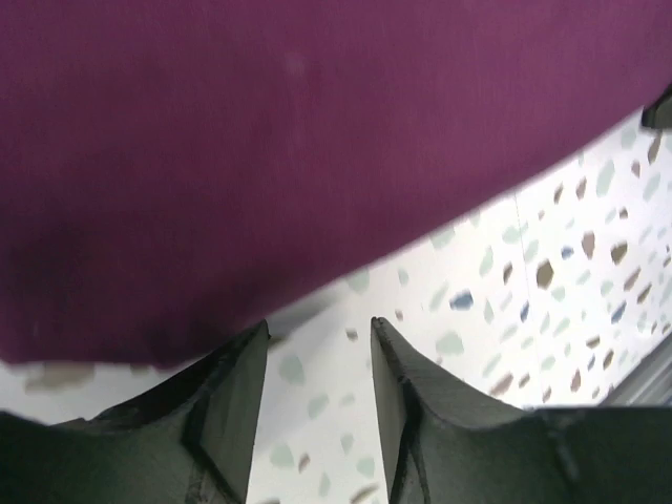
**Question:** Tell me which of the spot at pixel 28,404 and the spot at pixel 608,186 sits nearer to the lens.
**Answer:** the spot at pixel 28,404

**Question:** Tell me which of the spot at pixel 285,323 and the spot at pixel 210,70 sits nearer to the lens.
**Answer:** the spot at pixel 210,70

**Question:** The spot at pixel 644,134 or the spot at pixel 38,152, which one's closer?
**Answer:** the spot at pixel 38,152

**Question:** What's the distance to the spot at pixel 485,124 from the camera position?
**Answer:** 16.9 cm

**Question:** Compute the norm of the vector from the spot at pixel 28,404 to the spot at pixel 485,124.
**Answer:** 18.9 cm

